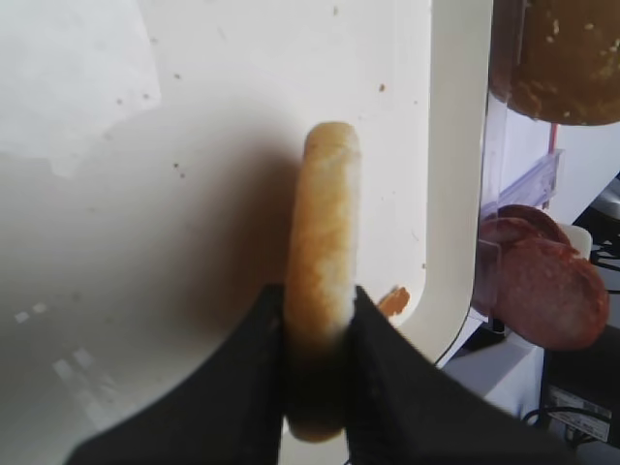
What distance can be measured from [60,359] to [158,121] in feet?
0.218

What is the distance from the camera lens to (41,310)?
117 millimetres

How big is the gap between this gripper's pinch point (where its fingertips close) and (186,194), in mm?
52

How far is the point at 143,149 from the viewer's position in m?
0.126

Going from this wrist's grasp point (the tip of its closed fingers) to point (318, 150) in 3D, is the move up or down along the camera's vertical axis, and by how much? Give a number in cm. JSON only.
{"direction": "up", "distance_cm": 4.1}

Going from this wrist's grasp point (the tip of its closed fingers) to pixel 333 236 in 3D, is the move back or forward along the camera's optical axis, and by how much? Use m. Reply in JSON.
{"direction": "back", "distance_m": 0.023}

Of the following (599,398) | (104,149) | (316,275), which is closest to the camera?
(316,275)

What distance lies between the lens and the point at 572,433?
431mm

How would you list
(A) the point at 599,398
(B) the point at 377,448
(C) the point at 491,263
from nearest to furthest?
(B) the point at 377,448, (C) the point at 491,263, (A) the point at 599,398

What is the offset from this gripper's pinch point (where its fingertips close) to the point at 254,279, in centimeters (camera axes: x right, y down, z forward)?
(-2.1, -0.4, 4.6)

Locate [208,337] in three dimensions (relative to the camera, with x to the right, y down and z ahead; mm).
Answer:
(-34, 42, 158)

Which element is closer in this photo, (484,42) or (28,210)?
(28,210)

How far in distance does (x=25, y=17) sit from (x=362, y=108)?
0.119 m

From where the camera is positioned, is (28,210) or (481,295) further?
(481,295)

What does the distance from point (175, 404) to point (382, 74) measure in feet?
0.516

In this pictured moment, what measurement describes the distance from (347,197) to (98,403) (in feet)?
0.309

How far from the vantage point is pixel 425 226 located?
25.4 centimetres

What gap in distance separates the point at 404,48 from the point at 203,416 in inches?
6.86

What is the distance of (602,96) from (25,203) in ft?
0.718

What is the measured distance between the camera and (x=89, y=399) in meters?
0.132

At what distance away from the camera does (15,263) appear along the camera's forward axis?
110 mm

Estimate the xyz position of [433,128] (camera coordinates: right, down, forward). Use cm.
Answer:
(5.9, -4.0, 23.0)

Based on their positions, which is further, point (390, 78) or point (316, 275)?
point (390, 78)

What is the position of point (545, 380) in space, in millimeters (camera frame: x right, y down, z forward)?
(211, 153, 431)

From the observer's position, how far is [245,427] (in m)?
0.060

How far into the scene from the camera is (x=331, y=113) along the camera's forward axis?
175 millimetres

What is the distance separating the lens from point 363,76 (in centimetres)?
18.4
